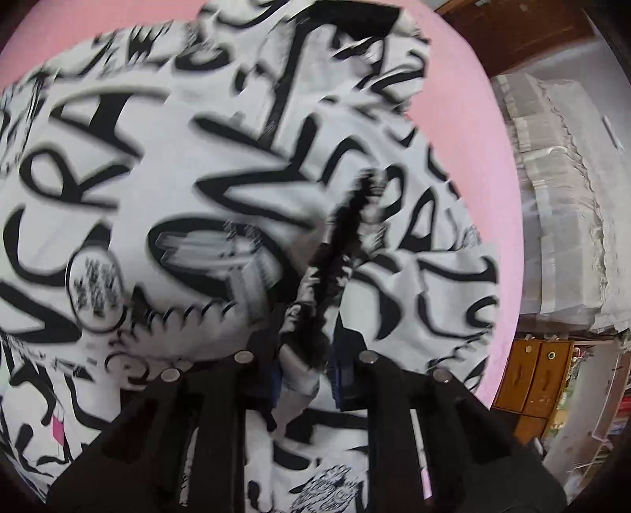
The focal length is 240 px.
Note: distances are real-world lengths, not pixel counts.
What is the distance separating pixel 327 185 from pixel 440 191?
168 millimetres

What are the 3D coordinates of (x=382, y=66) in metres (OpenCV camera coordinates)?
(0.082, -0.208, 0.205)

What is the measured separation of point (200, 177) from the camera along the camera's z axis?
0.533 feet

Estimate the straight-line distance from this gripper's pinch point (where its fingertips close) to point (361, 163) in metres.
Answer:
0.16

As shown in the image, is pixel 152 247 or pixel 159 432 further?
pixel 152 247

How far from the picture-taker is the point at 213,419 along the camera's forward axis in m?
0.05

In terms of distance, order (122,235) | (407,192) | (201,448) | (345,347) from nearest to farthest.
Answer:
(201,448) < (345,347) < (122,235) < (407,192)

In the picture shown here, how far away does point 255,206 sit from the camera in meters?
0.18

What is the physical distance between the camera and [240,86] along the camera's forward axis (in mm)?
177

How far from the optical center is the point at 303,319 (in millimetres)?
100

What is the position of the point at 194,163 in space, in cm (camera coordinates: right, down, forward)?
(-8.6, -6.6, 16.0)

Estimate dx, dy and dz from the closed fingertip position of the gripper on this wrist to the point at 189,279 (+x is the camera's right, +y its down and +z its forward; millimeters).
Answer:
(-83, -16, 23)

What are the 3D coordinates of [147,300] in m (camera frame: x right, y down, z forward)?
(-0.111, 0.033, 0.138)

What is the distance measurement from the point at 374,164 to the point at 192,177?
0.17 m

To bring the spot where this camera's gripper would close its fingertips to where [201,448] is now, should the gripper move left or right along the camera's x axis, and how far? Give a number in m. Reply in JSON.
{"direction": "left", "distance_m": 0.026}

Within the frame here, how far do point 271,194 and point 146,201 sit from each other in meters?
0.10

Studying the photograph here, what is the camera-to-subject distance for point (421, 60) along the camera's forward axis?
21.6 cm

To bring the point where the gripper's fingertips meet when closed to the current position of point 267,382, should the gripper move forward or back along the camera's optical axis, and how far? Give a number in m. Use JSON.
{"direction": "back", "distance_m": 0.059}

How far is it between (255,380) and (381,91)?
0.28 metres

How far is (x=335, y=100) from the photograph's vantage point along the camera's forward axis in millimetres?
208

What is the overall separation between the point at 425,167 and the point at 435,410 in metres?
0.28

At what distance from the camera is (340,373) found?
0.07 m

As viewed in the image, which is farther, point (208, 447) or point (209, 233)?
point (209, 233)

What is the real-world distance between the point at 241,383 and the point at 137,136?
182 millimetres

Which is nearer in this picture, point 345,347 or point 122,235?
point 345,347

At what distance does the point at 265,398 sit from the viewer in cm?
6.5

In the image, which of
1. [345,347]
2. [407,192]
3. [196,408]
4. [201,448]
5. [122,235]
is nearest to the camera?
[201,448]
